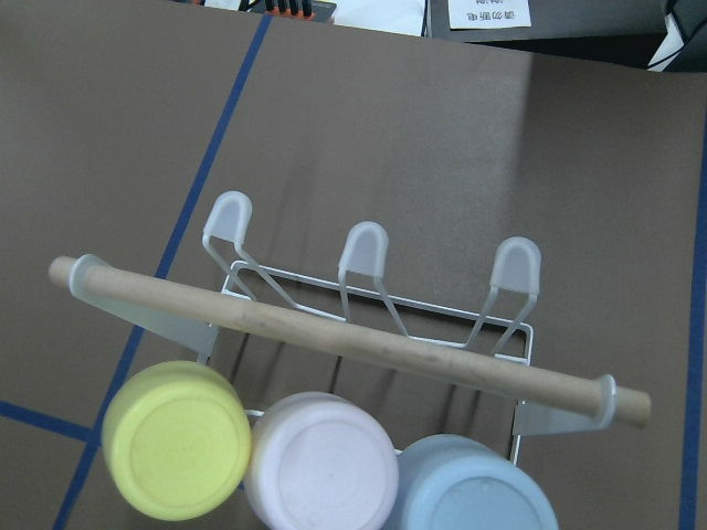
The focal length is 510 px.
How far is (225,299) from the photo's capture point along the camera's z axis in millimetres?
210

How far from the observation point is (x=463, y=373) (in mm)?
193

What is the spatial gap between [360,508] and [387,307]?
7.22 inches

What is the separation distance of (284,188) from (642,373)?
0.995 ft

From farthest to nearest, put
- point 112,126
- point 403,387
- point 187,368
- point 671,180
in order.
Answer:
point 112,126
point 671,180
point 403,387
point 187,368

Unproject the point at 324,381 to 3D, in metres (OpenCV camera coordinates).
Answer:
(-0.022, 0.085, 0.367)

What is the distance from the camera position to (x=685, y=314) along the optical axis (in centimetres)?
36.6

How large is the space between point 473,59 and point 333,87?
12.8cm

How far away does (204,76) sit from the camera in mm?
474

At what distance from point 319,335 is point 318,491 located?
6.1cm

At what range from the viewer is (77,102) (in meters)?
0.476

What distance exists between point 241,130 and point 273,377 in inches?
8.62

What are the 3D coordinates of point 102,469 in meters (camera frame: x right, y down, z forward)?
(-0.180, 0.147, 0.363)

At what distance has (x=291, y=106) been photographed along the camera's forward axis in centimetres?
45.5

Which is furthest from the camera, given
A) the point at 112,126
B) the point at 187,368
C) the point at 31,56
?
the point at 31,56

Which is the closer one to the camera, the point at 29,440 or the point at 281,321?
the point at 281,321

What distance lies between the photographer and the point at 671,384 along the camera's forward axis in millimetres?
351

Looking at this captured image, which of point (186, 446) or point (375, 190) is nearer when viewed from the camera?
point (186, 446)

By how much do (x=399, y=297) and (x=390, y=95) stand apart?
185 mm

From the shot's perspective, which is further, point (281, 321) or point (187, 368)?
point (187, 368)

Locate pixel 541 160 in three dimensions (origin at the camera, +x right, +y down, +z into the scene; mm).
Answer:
(152, -84, 417)

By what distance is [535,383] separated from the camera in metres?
0.190

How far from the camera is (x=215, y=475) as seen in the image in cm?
21.1
